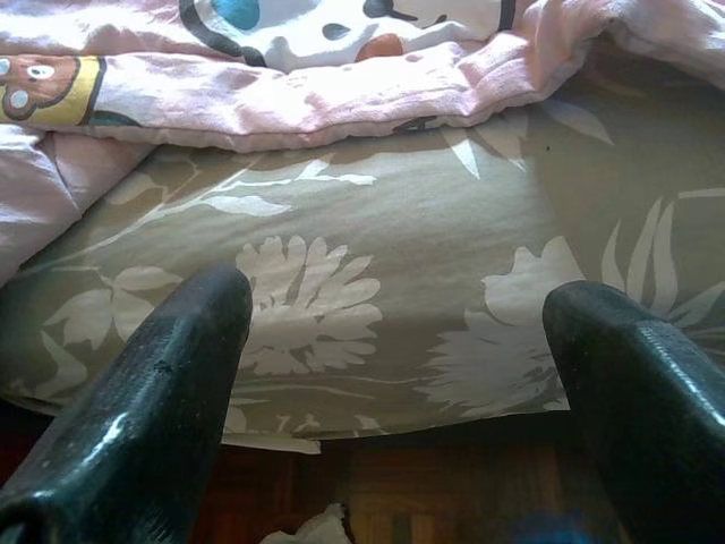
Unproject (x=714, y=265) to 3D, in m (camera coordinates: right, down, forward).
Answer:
(0.158, -0.003, 0.204)

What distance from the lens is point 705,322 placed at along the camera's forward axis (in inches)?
8.70

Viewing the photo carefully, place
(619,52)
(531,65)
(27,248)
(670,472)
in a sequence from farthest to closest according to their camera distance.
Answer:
1. (27,248)
2. (531,65)
3. (619,52)
4. (670,472)

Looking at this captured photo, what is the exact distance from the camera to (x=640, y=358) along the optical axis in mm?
68

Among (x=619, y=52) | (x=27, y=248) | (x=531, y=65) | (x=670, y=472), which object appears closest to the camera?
(x=670, y=472)

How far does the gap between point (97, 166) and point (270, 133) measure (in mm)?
93

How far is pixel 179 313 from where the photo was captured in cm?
7.4

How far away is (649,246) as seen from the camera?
0.682 feet

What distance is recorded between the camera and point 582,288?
0.093 meters

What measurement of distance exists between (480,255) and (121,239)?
18.8cm

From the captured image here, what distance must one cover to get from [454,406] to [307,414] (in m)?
0.109

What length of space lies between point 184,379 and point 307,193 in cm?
17.8

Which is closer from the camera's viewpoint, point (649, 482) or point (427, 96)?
point (649, 482)

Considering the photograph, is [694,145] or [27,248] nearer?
[694,145]

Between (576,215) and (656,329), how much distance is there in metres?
0.155

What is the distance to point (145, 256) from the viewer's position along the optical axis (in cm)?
24.3

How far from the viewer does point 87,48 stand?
0.241m

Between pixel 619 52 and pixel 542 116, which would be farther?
pixel 542 116

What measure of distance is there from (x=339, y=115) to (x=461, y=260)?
0.096 metres

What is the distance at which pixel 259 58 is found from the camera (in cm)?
24.8

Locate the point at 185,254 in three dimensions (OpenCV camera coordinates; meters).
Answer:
(-0.095, -0.010, 0.240)

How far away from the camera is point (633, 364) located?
0.228 ft

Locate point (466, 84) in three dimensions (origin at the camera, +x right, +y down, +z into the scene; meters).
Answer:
(0.050, -0.094, 0.226)
